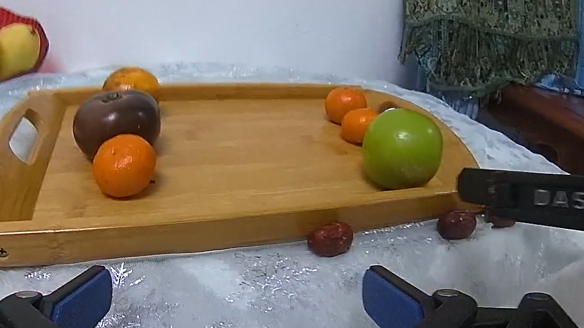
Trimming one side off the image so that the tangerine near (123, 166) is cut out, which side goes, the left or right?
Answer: Left.
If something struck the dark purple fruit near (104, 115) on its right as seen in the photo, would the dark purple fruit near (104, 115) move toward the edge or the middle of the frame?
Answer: The edge.
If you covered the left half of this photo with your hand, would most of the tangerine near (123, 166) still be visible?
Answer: No.
